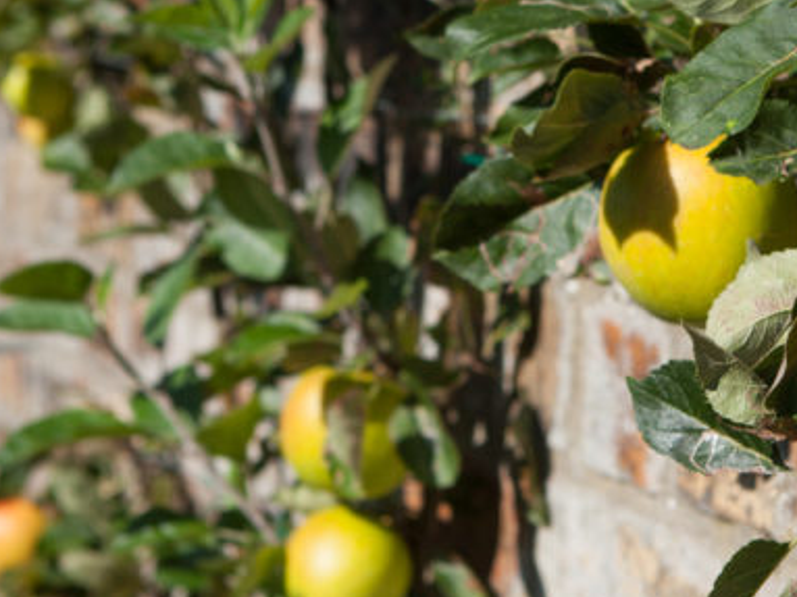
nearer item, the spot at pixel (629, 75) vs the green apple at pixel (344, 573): spot at pixel (629, 75)
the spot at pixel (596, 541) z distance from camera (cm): 106.0
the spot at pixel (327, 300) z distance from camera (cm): 113.0
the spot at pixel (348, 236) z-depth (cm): 112.0
